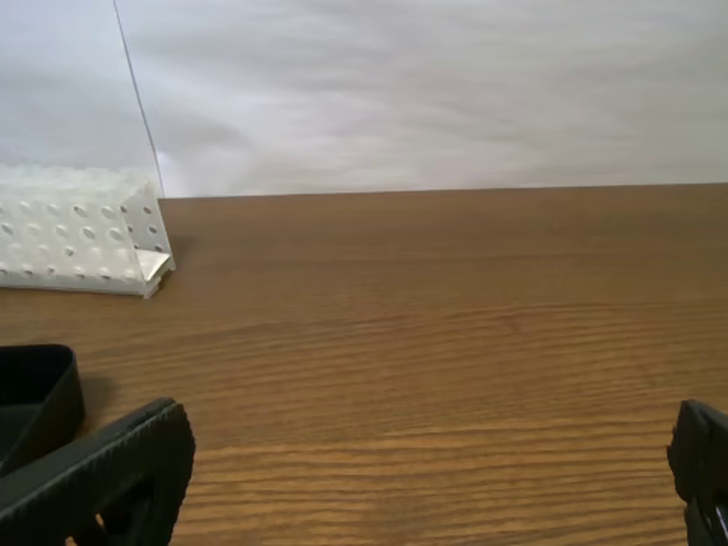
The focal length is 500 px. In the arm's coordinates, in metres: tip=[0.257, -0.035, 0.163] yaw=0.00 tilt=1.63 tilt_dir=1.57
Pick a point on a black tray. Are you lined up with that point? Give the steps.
Black tray: at (15, 408)
Spot straight below the gripper: below the image
Gap right in the image ≈ -0.272 m
Gap up in the image ≈ 0.140 m
Image right, in the arm's axes = (cos(yaw), sin(yaw)) = (cos(0.00), sin(0.00)) = (1.000, 0.000)
Image up, in the arm's axes = (-sin(yaw), cos(yaw)) = (0.000, 1.000)
Move = gap right * image right + gap up * image up = -0.272 * (1.000, 0.000) + 0.140 * (0.000, 1.000) = (-0.272, 0.140) m
Target = tip + move = (0.257, -0.035) + (-0.272, 0.140) = (-0.015, 0.105) m
Distance to move = sqrt((-0.272)^2 + 0.140^2) = 0.306 m
Lined up (within 0.02 m)? 0.306 >= 0.02, so no
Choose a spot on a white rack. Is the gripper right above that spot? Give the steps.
White rack: at (56, 228)
Spot straight below the gripper: below the image
Gap right in the image ≈ -0.329 m
Gap up in the image ≈ 0.282 m
Image right, in the arm's axes = (cos(yaw), sin(yaw)) = (cos(0.00), sin(0.00)) = (1.000, 0.000)
Image up, in the arm's axes = (-sin(yaw), cos(yaw)) = (0.000, 1.000)
Move = gap right * image right + gap up * image up = -0.329 * (1.000, 0.000) + 0.282 * (0.000, 1.000) = (-0.329, 0.282) m
Target = tip + move = (0.257, -0.035) + (-0.329, 0.282) = (-0.072, 0.247) m
Distance to move = sqrt((-0.329)^2 + 0.282^2) = 0.433 m
Lined up (within 0.02 m)? 0.433 >= 0.02, so no
